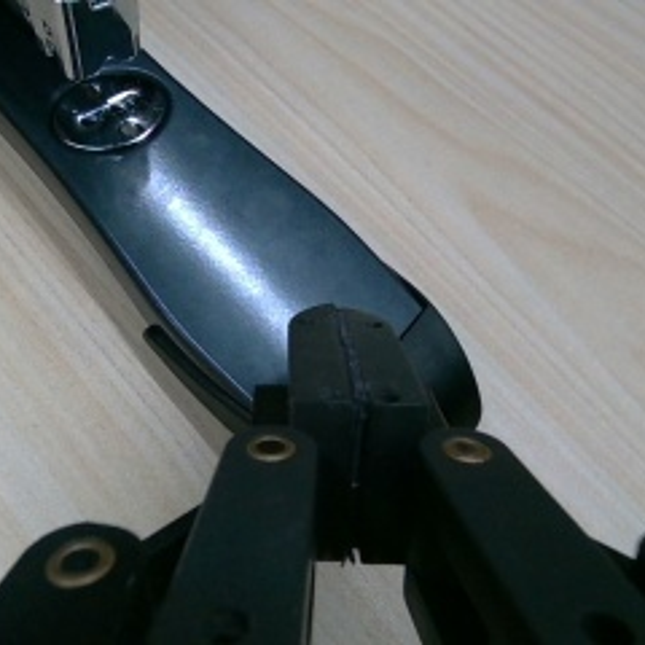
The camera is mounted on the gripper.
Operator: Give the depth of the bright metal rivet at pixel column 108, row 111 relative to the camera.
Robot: 5.2 in.
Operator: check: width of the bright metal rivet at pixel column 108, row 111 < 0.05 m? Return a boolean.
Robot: True
